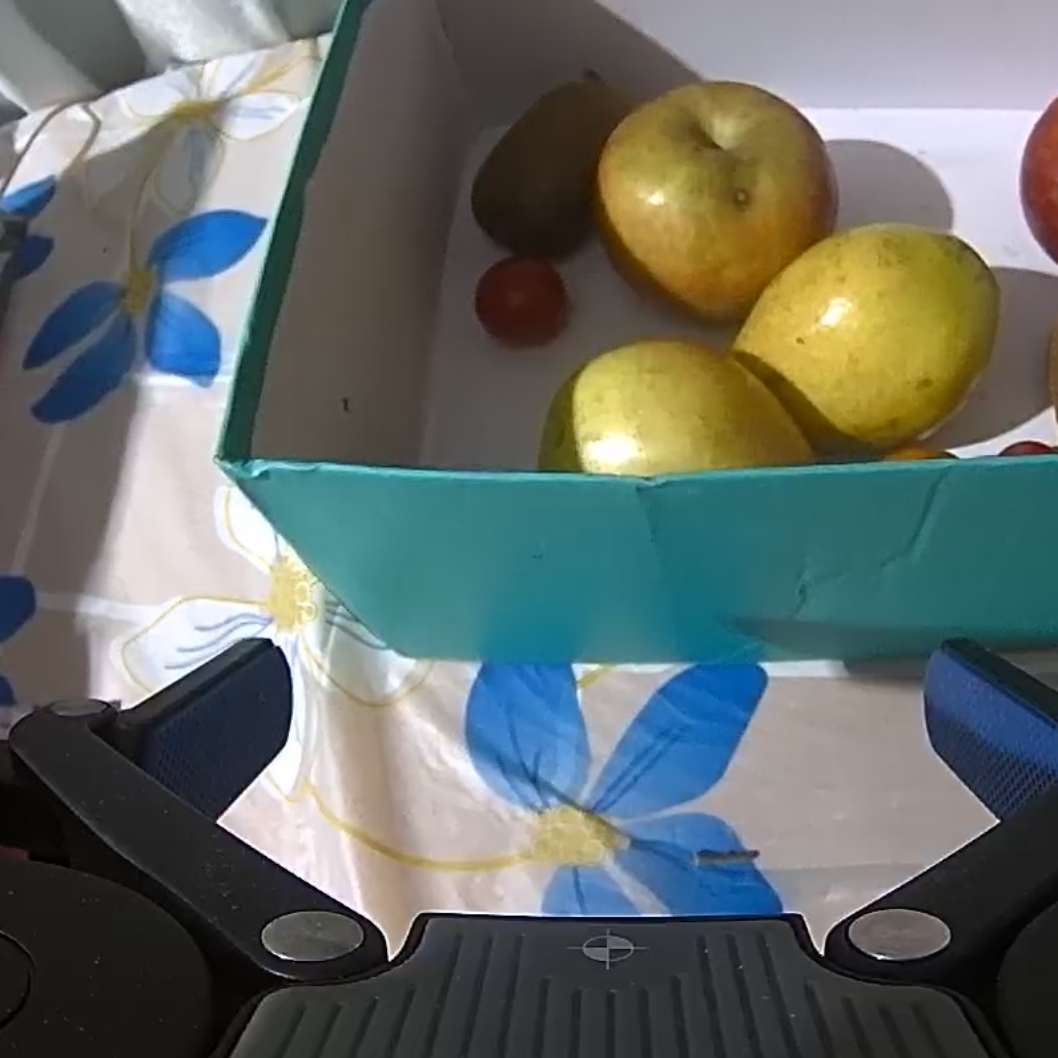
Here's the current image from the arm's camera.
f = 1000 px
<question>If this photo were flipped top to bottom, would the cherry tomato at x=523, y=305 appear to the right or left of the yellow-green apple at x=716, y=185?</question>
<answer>left</answer>
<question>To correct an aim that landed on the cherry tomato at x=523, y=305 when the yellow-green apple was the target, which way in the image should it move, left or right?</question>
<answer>right</answer>
